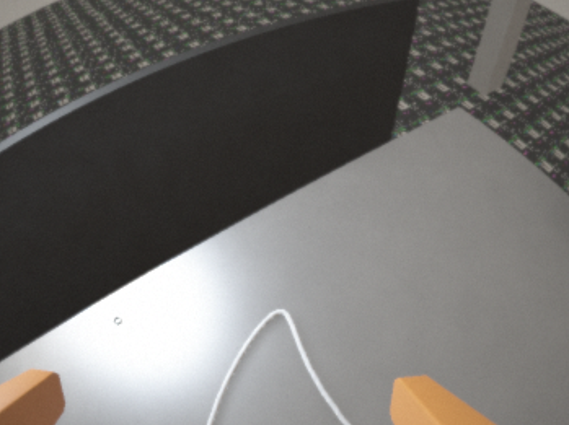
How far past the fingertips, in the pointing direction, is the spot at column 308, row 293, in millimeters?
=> around 324 millimeters
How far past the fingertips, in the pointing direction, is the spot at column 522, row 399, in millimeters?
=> around 215 millimeters
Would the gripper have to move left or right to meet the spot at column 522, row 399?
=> right
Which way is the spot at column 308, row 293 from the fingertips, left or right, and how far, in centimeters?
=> 6.2 centimeters right
